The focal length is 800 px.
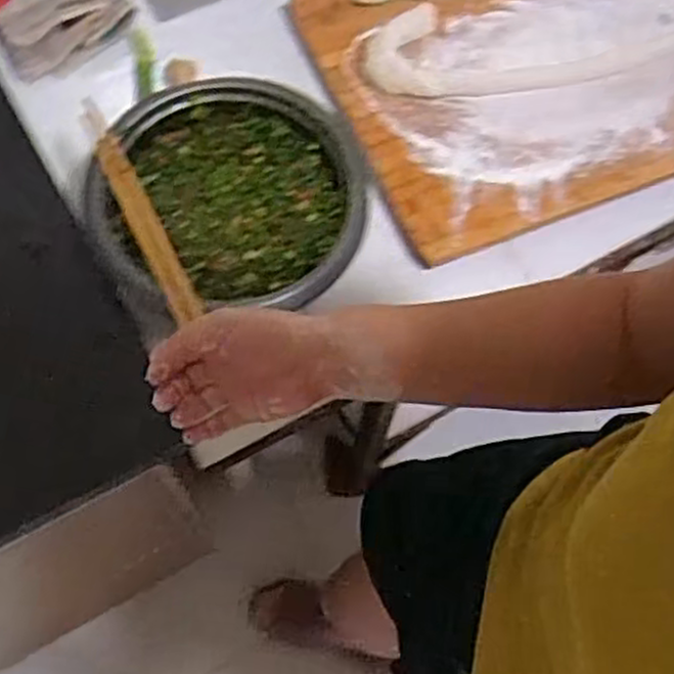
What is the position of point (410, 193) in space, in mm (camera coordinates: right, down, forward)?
(73, -147, 846)

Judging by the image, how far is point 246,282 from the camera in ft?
2.337

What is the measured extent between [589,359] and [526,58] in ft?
1.724

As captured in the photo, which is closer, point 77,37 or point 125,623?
point 77,37

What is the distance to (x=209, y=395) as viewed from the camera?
1.821 feet

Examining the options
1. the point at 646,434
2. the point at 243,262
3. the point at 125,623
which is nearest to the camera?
the point at 646,434

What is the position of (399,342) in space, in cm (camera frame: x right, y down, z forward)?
(3.7, 0.3, 49.4)

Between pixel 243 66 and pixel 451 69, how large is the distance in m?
0.248

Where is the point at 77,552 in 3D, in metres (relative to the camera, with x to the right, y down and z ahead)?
(-0.322, 0.267, 0.957)

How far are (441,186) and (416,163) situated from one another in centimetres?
3.7

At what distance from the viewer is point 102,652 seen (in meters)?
1.294

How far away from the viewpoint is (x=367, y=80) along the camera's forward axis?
0.891 m

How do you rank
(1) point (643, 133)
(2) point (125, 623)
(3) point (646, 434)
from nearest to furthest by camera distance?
(3) point (646, 434) → (1) point (643, 133) → (2) point (125, 623)

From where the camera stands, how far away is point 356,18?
3.024 feet

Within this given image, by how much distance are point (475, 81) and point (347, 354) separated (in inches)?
20.16

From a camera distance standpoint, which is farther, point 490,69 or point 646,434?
point 490,69

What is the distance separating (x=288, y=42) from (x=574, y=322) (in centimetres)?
61.1

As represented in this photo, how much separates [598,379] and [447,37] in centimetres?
54.7

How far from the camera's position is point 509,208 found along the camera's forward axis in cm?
84.0

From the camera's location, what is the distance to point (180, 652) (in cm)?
133.8

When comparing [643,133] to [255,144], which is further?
[643,133]

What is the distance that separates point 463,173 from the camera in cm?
85.7

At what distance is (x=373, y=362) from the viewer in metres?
0.495
